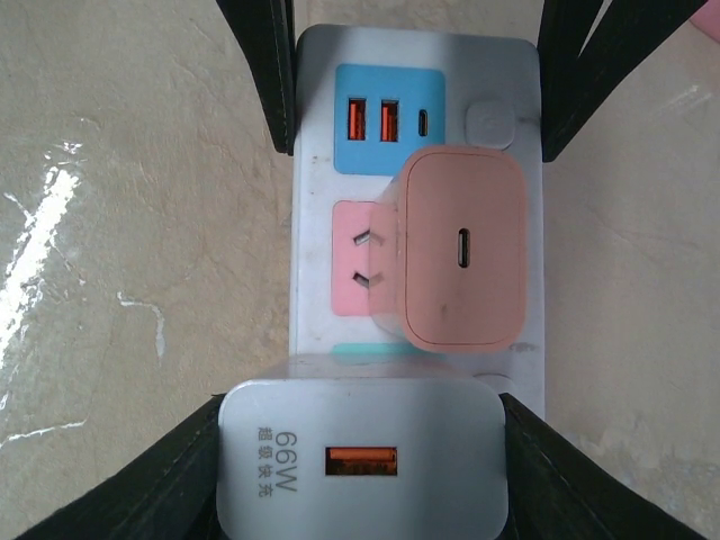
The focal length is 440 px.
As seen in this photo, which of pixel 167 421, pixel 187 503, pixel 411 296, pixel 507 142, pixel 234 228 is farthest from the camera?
pixel 234 228

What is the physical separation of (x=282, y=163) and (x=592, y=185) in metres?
0.174

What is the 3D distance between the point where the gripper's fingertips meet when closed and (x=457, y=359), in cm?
4.1

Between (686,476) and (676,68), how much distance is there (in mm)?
254

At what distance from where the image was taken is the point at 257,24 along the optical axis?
0.327 ft

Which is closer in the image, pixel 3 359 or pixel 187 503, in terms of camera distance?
pixel 187 503

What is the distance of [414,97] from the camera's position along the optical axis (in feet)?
0.435

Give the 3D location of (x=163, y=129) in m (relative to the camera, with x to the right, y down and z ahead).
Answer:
(-0.083, -0.058, 0.185)

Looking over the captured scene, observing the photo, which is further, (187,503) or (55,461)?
(55,461)

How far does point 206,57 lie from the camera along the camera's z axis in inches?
7.74

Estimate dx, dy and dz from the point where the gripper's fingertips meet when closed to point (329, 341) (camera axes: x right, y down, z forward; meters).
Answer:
(-0.010, -0.012, 0.031)

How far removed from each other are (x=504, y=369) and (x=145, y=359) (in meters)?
0.129

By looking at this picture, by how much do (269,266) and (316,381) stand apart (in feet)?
0.371

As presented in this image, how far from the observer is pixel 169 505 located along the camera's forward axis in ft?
0.214

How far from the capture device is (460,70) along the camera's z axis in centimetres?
13.5

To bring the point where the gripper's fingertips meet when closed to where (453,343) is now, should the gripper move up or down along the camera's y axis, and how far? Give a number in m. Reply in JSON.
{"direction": "up", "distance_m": 0.018}

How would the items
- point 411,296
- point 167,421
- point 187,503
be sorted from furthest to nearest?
1. point 167,421
2. point 411,296
3. point 187,503

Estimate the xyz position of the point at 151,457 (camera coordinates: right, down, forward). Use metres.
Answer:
(-0.033, 0.030, 0.069)

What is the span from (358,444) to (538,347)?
0.248 feet

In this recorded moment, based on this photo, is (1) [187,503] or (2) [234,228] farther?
(2) [234,228]

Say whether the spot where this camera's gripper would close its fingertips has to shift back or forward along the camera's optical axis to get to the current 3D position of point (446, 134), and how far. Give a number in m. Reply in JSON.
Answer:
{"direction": "forward", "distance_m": 0.038}

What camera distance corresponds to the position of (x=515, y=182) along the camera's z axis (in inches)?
3.69

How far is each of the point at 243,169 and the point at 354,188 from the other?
0.081m

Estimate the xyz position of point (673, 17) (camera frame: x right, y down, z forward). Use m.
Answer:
(0.070, -0.056, 0.098)

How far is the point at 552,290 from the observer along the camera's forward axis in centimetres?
22.6

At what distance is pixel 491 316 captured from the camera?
0.092 m

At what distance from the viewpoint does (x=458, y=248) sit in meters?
0.092
